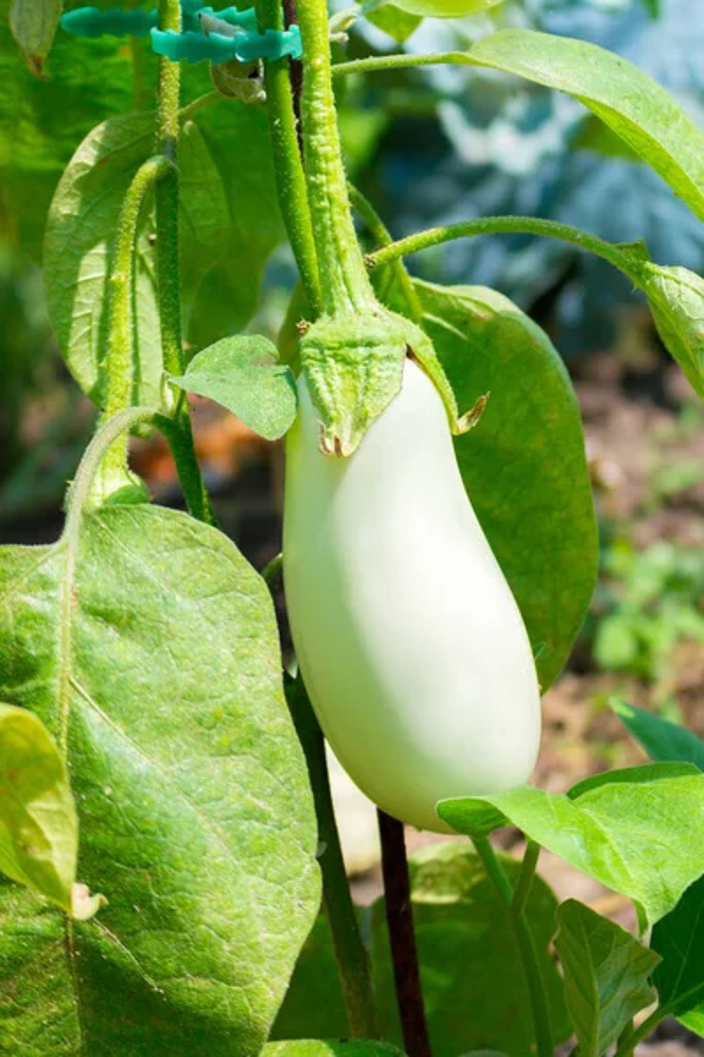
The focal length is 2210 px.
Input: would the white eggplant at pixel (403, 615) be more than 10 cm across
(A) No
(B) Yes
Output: A
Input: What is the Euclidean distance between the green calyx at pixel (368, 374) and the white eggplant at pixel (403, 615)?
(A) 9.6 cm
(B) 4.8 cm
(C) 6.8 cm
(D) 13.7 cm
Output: C
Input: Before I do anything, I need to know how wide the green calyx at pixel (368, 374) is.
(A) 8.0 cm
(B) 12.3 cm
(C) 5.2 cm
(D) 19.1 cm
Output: C
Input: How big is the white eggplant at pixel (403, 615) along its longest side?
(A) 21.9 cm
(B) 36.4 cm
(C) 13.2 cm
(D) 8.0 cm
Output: C
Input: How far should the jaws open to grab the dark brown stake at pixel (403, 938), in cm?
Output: 0.8 cm
